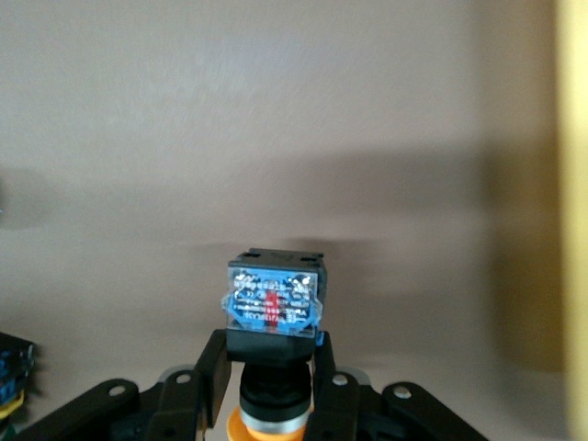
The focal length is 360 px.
The spot at (282, 281) is how far from the camera?
12.9cm
I need to know if the spot at (311, 414) is closer than 4.1cm to the camera. (yes/no)
No
Relative to the camera, is the spot at (422, 39) farther off than the spot at (3, 282)? (yes/no)
No
